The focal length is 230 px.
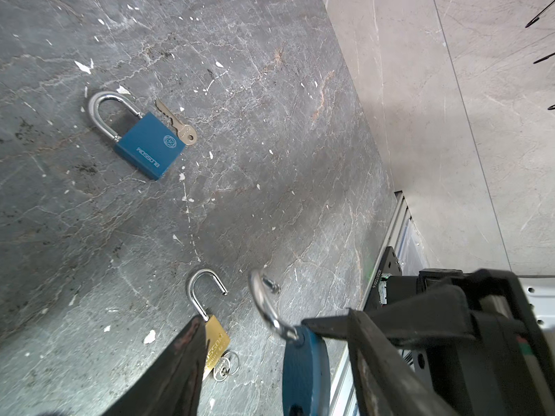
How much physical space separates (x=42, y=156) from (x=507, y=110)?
69.1 cm

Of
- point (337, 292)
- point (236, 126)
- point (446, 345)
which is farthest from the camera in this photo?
point (337, 292)

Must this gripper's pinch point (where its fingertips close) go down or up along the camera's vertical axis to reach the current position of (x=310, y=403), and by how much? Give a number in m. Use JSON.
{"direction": "down", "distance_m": 0.030}

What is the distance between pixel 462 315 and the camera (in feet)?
0.34

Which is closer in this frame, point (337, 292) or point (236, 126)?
point (236, 126)

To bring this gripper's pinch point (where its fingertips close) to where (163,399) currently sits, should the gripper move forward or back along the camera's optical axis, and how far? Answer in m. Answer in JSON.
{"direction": "back", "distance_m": 0.037}

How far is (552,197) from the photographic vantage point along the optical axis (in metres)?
0.47

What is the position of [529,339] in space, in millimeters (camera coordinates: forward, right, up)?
(98, 105, -51)

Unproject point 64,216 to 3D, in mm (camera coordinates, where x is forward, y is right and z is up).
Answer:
(142, -128, -5)

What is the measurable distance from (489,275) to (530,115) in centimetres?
53.9

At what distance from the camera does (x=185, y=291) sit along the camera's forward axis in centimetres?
18.5

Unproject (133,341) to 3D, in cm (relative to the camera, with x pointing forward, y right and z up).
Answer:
(15.7, -9.4, -8.2)

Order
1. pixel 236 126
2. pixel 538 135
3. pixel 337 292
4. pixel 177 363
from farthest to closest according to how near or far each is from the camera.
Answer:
pixel 538 135, pixel 337 292, pixel 236 126, pixel 177 363

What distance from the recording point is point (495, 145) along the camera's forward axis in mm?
484

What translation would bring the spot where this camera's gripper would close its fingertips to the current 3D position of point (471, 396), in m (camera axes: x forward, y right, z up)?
(0.003, 0.080, -0.026)

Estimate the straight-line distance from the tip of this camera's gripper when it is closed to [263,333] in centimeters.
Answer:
15.1

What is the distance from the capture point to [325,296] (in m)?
0.31

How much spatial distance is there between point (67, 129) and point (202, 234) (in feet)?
0.37

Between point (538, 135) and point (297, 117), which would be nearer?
point (297, 117)

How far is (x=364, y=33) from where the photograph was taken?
52.3 cm

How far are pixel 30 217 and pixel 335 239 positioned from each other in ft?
1.05

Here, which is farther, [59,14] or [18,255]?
[59,14]

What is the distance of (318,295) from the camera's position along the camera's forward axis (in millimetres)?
303

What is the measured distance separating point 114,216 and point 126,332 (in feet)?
0.23

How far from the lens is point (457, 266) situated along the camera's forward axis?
0.65 m

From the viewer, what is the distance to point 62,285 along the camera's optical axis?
0.14 meters

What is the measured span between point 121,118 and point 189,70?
0.278 feet
